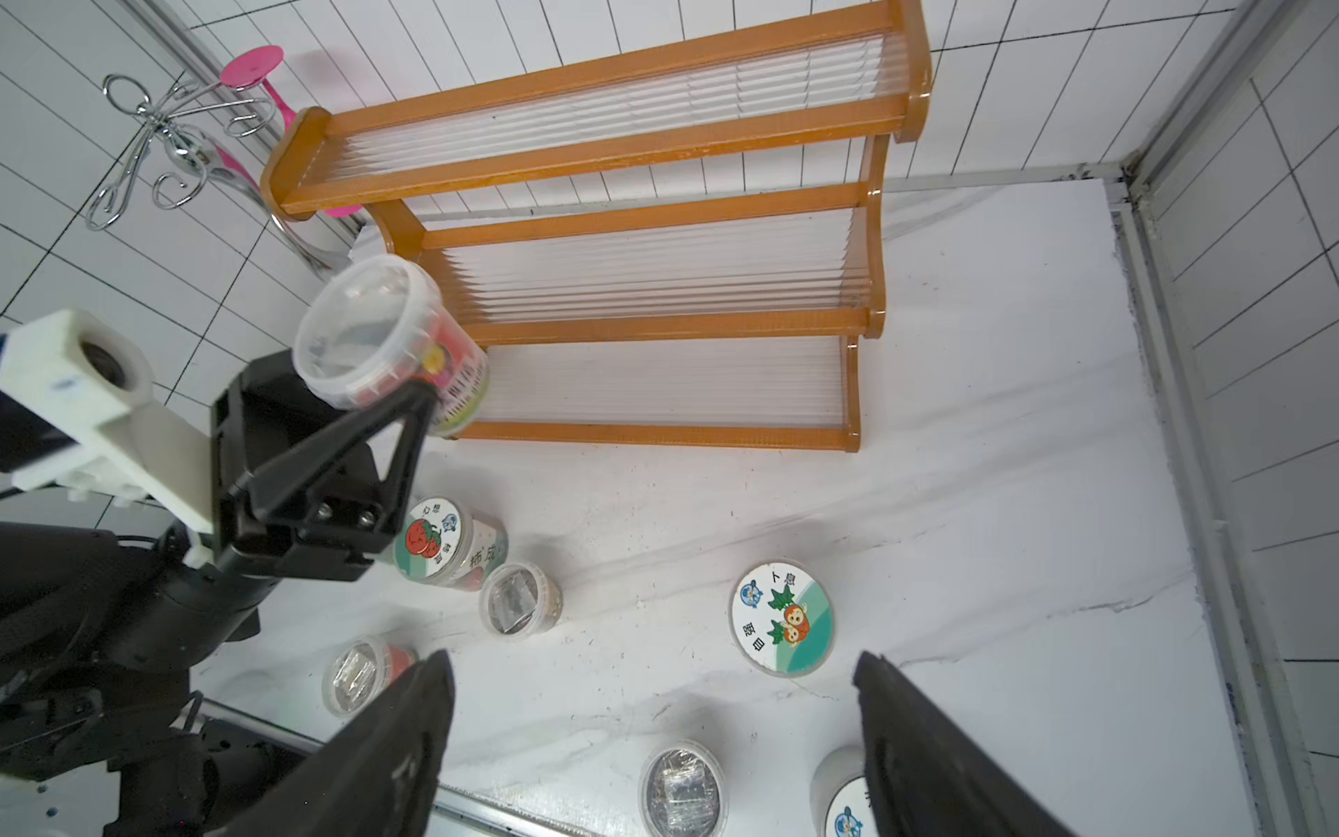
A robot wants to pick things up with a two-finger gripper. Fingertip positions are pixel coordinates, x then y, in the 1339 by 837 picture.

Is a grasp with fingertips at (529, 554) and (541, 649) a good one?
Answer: Yes

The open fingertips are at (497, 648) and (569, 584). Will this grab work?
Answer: Yes

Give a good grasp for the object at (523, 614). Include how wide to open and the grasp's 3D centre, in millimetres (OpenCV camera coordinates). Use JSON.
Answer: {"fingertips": [[515, 652], [538, 555]], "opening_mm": 88, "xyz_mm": [-124, 173, 476]}

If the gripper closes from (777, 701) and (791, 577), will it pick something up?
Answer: No

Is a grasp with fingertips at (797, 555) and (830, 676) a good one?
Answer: Yes

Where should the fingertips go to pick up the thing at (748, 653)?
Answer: [[730, 646], [840, 627]]

